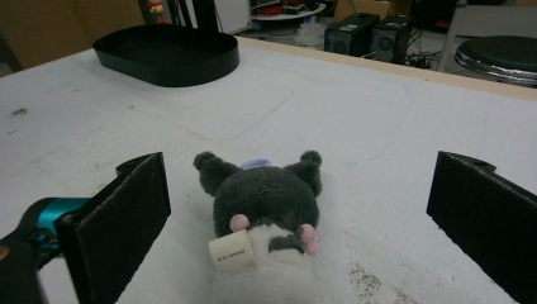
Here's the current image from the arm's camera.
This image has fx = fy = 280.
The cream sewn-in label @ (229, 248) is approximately 0.017 metres in width.
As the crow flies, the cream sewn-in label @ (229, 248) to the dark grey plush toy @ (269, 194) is 0.040 metres.
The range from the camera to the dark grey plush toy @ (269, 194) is 0.151 metres.
